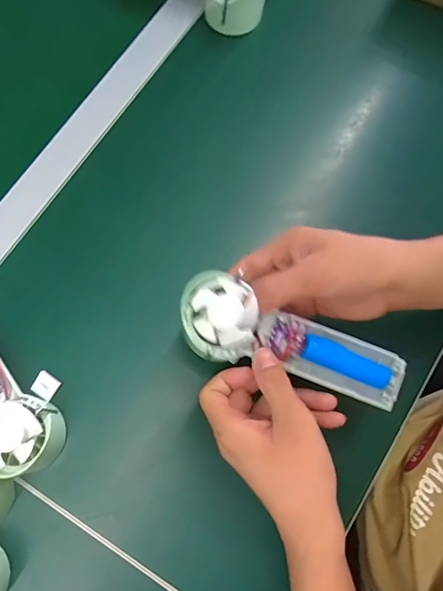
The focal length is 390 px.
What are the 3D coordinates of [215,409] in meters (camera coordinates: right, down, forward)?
(-0.005, 0.088, 0.283)

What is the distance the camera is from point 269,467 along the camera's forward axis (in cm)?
25.7

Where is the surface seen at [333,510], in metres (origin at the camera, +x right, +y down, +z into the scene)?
(0.076, 0.147, 0.253)

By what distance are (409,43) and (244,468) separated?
23.19 inches

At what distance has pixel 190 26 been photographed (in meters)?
0.52

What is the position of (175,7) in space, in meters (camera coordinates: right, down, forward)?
(-0.057, -0.321, 0.506)

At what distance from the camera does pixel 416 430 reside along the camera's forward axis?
0.38 m

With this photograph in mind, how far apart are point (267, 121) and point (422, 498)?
0.52m

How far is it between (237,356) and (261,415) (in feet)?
0.17

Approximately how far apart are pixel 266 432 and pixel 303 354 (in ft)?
0.22

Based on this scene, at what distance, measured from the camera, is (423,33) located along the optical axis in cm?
57.4

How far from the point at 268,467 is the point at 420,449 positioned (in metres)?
0.17

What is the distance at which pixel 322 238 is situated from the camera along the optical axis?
0.31 m

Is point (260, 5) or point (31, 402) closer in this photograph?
point (31, 402)

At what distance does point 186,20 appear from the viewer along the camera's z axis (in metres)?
0.51

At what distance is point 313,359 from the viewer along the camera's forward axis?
300 millimetres

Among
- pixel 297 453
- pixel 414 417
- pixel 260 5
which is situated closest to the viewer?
pixel 297 453

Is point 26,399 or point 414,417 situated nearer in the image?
point 26,399

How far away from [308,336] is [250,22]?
38.2 cm

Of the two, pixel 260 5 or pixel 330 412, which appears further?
pixel 260 5

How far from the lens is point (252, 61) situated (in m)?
0.55

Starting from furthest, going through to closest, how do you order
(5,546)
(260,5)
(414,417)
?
(260,5) → (414,417) → (5,546)

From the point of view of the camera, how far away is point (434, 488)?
1.069ft
